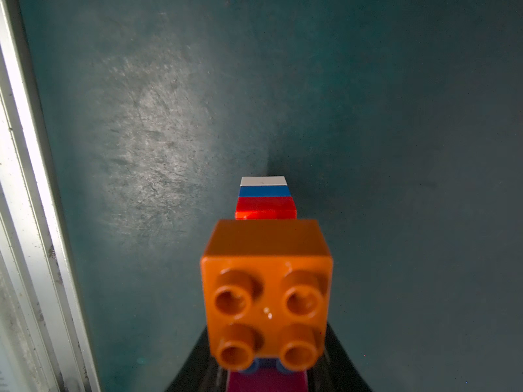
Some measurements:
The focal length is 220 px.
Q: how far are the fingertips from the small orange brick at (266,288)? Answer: Approx. 0.045 m
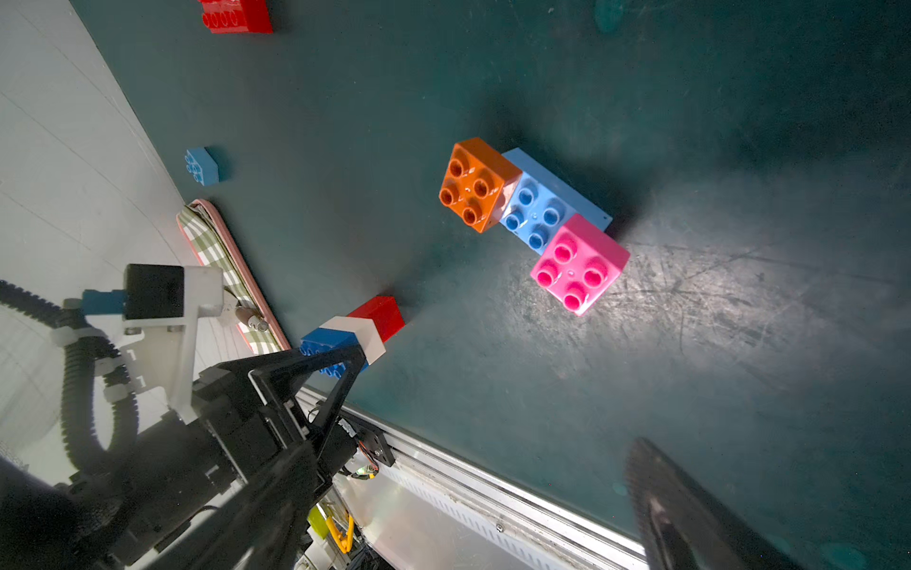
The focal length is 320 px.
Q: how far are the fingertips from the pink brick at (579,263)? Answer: Approx. 0.095 m
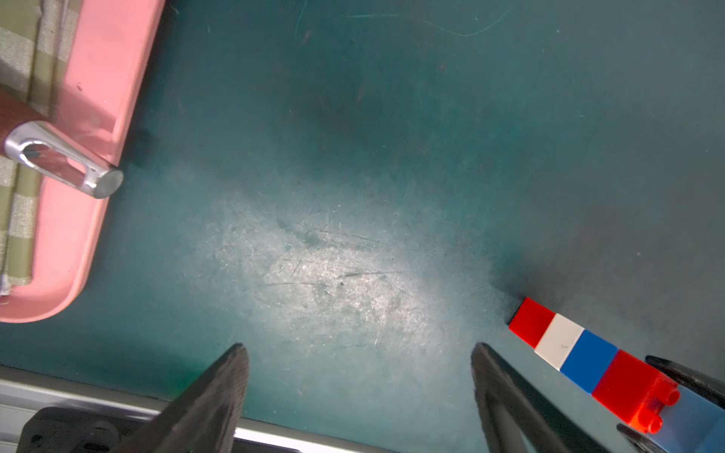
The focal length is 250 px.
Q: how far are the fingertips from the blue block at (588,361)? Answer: Approx. 0.166 m
